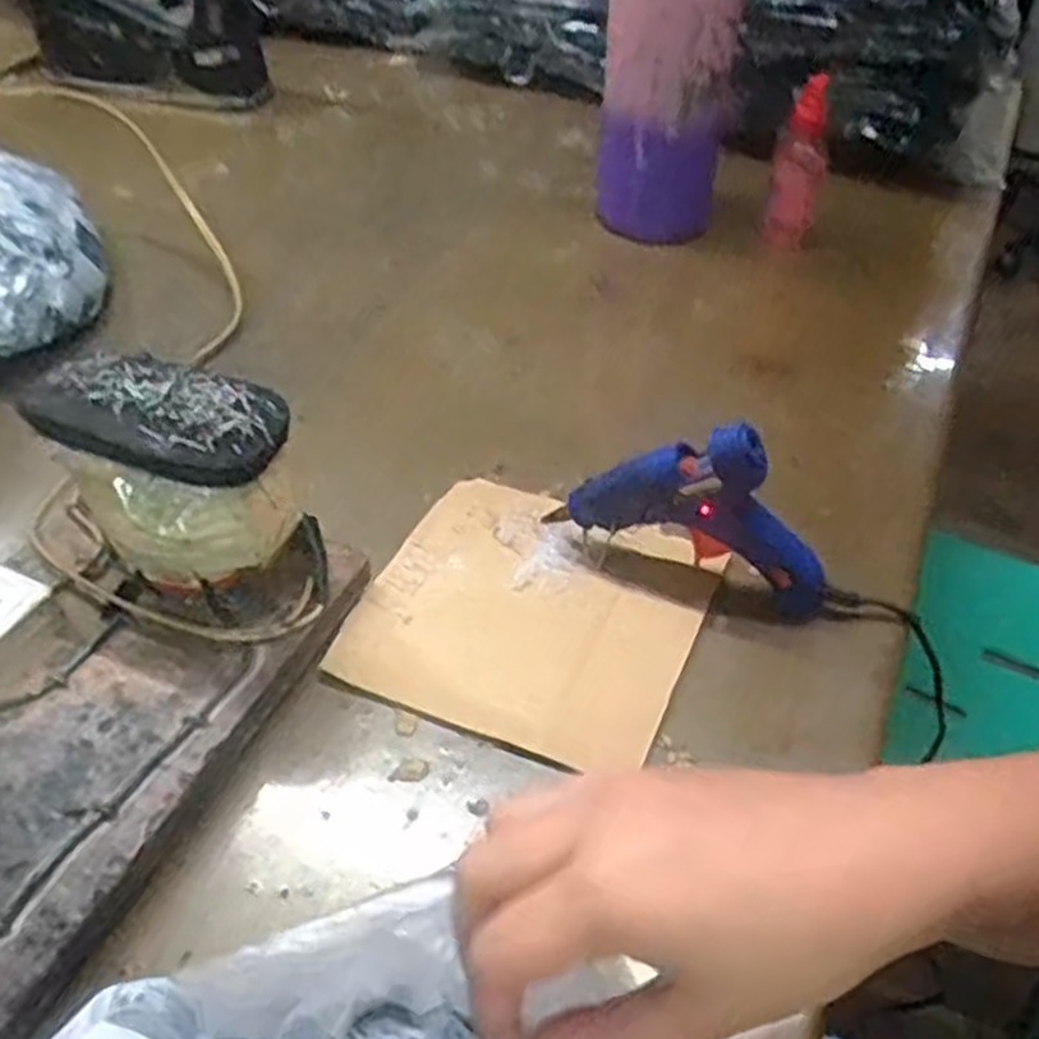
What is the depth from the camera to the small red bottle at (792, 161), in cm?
69.9
